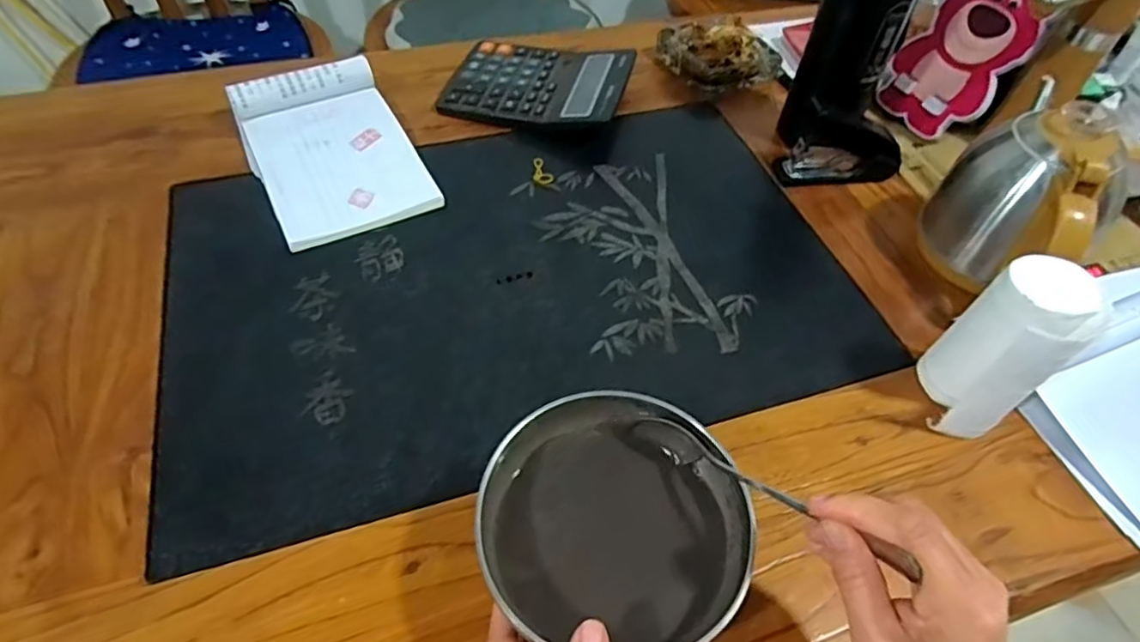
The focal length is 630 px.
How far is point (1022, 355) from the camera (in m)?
0.435
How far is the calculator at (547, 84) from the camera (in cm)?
73.8
